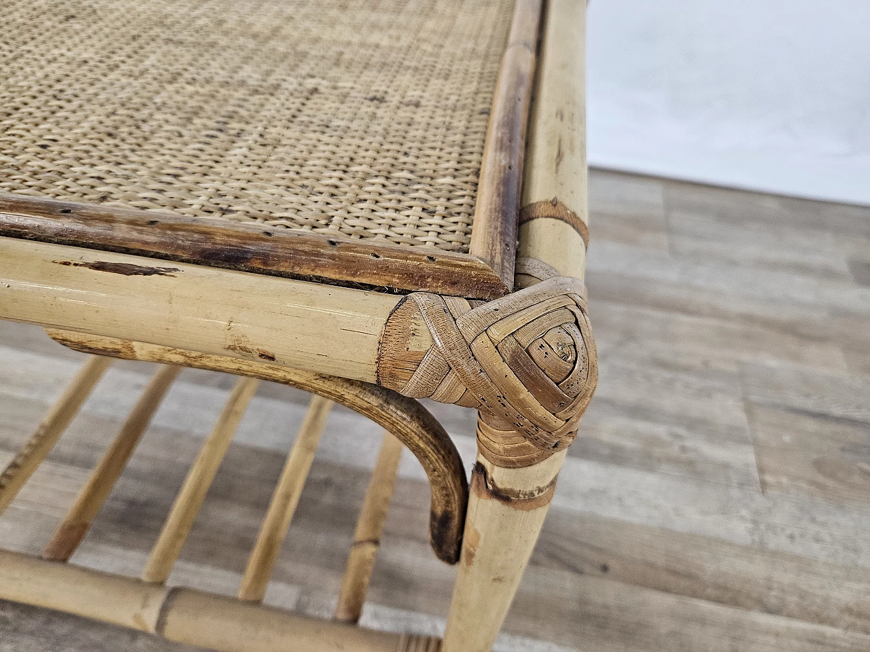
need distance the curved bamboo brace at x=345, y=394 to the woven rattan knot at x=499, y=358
7.2 cm
